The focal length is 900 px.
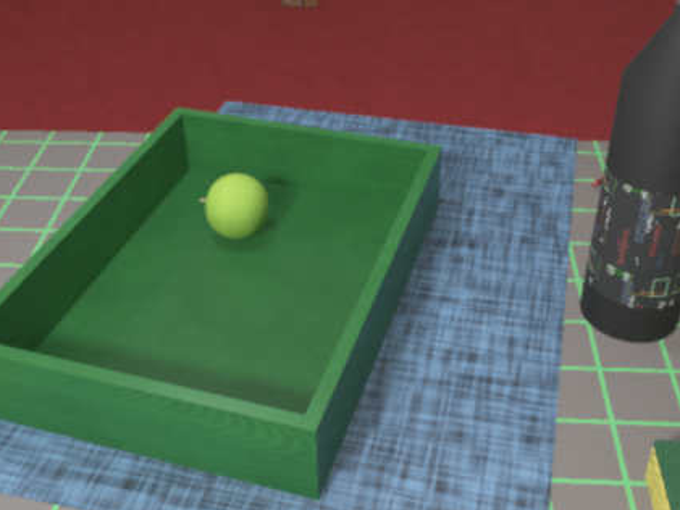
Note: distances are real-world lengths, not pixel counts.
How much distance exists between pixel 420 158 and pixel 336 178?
0.100 meters

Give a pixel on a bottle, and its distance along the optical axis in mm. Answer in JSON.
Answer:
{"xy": [661, 170], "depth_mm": 688}

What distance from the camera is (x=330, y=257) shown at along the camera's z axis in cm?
89.3

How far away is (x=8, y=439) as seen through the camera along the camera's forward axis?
71.6 centimetres

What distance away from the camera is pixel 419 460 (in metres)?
0.693

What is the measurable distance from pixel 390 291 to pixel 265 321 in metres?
0.119

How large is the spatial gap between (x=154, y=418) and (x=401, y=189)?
1.308 ft

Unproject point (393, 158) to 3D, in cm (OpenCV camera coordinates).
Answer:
(5.5, -10.0, 93.5)

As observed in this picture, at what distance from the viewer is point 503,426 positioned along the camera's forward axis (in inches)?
28.28

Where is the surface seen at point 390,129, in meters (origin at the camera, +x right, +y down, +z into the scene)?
(0.061, -0.154, 1.100)

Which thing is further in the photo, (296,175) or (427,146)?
(296,175)

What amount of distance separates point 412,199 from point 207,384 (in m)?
0.256

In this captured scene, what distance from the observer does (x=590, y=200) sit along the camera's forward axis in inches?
38.24

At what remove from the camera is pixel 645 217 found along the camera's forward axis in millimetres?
716

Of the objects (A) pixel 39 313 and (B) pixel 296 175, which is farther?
(B) pixel 296 175

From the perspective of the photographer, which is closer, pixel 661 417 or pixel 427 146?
pixel 661 417

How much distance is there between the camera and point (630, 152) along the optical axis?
0.697m

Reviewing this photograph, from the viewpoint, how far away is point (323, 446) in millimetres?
650
